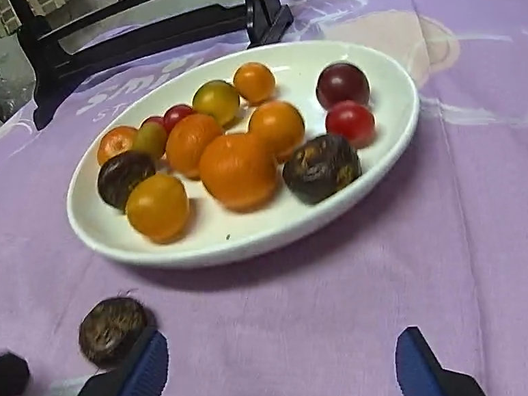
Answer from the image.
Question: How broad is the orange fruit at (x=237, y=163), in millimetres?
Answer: Around 45 millimetres, I'd say.

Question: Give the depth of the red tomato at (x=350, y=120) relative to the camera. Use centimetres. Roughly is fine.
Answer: About 25 centimetres.

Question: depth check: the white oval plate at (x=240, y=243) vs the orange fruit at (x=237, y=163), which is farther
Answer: The orange fruit is farther.

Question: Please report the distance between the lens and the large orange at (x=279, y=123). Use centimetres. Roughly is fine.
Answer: The large orange at (x=279, y=123) sits about 26 centimetres away.

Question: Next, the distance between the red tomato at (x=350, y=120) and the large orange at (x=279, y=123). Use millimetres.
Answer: Just about 44 millimetres.

